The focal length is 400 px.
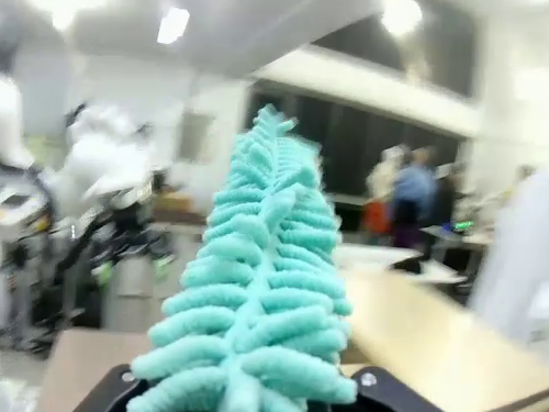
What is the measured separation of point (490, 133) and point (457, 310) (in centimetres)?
656.6

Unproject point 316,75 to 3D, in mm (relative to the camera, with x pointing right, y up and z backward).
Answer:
(724, 2186, -6353)

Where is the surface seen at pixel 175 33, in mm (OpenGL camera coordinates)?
(-939, 1678, -3492)

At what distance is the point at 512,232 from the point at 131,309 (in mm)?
2680

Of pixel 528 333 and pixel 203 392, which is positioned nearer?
pixel 203 392

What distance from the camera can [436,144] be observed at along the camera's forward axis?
6830 millimetres

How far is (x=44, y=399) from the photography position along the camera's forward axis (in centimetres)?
59.3

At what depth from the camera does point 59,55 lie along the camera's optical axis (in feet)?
16.70

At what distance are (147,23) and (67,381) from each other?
346.4cm

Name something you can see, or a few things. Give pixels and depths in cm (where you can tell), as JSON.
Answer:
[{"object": "shelf", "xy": [446, 356], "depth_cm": 34.5}, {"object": "duster", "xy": [254, 308]}]

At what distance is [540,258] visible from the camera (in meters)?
0.56

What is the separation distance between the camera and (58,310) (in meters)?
2.00

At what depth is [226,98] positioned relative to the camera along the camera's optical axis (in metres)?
6.34

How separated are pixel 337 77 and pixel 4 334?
6.01 meters

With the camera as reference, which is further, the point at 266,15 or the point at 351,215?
the point at 351,215

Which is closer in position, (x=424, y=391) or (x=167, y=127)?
(x=424, y=391)

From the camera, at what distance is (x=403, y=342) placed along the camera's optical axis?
37.1 cm

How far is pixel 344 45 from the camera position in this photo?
20.321 feet
